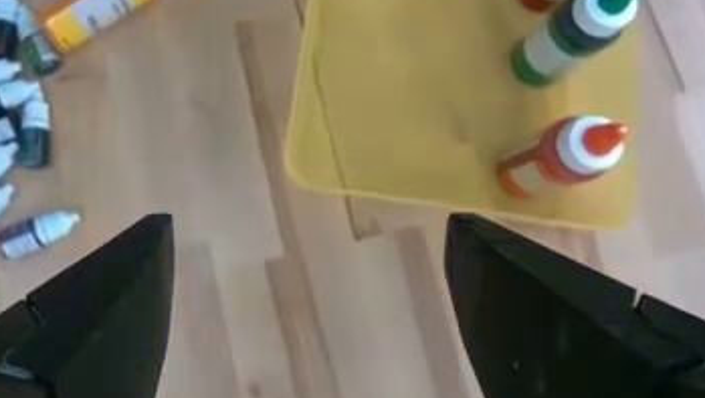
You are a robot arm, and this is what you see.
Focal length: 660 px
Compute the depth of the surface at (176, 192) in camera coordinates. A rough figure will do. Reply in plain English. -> The z-distance from the camera to the surface at (176, 192) is 40 cm.
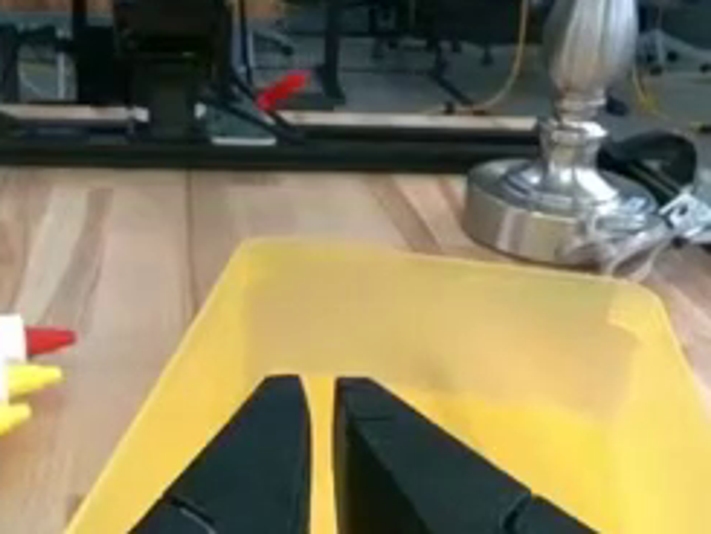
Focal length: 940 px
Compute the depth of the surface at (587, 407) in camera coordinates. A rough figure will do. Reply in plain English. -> The z-distance from the camera to the surface at (587, 407) is 45 cm.
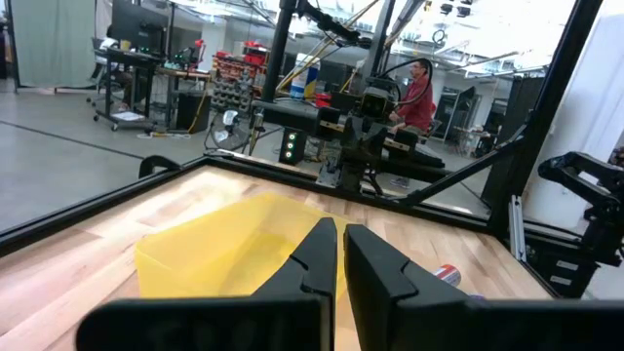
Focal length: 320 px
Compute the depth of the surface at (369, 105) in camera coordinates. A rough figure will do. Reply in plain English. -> The z-distance from the camera to the surface at (369, 105) is 55 cm.
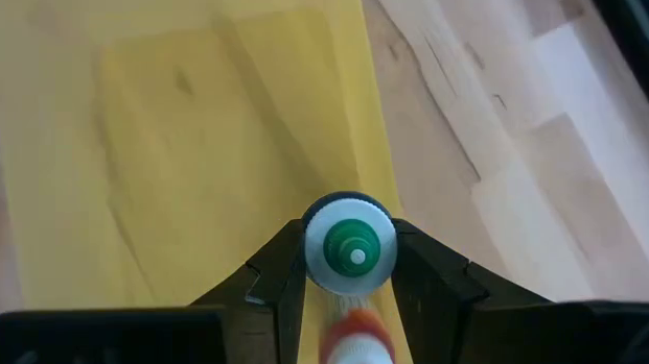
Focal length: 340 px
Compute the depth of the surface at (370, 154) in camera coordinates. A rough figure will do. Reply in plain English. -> The z-distance from the camera to the surface at (370, 154) is 23 cm.
